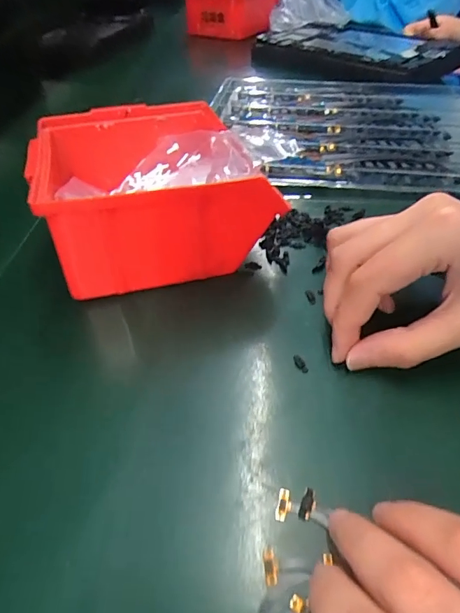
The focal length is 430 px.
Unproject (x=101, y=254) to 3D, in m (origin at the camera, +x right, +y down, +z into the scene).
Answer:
(-0.068, -0.027, 0.226)

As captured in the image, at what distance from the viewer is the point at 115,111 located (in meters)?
0.289

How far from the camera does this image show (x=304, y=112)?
418 mm

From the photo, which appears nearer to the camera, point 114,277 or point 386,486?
point 386,486

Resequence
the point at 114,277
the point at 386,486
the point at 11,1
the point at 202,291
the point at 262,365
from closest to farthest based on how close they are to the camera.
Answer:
the point at 386,486 < the point at 262,365 < the point at 114,277 < the point at 202,291 < the point at 11,1

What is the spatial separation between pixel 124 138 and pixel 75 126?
0.033 m

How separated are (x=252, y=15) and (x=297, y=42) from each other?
182 millimetres

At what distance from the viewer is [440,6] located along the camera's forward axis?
770 mm

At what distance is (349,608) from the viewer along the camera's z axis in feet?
0.334

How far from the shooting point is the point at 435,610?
99 mm

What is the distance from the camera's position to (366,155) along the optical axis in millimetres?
344

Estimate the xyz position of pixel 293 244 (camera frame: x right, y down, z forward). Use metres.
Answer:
(0.042, -0.041, 0.283)

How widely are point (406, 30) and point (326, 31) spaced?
0.364 feet

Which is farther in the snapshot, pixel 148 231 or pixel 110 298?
pixel 110 298

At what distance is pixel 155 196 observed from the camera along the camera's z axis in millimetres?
205

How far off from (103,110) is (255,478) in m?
0.249

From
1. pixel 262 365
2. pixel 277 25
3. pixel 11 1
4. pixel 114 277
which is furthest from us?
pixel 11 1

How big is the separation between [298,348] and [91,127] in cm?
20.2

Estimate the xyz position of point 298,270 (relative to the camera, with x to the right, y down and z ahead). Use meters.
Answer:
(0.041, -0.022, 0.263)

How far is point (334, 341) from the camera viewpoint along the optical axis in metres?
0.203

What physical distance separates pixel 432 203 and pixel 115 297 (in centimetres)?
17.0

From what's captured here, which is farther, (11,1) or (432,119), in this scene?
(11,1)

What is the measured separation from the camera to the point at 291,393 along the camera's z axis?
0.199 m
